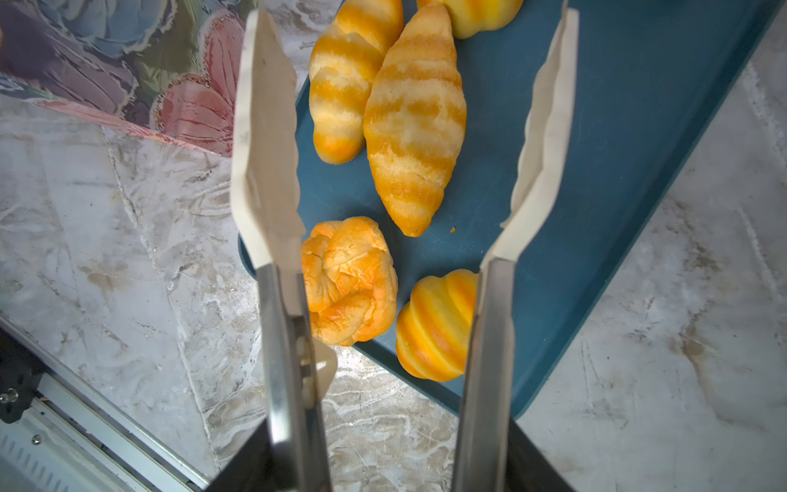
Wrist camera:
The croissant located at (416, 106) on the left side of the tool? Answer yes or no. no
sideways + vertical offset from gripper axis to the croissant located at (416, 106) 1.6 centimeters to the right / 8.3 centimeters up.
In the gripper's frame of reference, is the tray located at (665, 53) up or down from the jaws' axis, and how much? 11.4 centimeters up.
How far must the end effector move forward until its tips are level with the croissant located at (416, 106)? About 12.0 centimeters.
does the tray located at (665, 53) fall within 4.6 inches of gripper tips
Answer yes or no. no
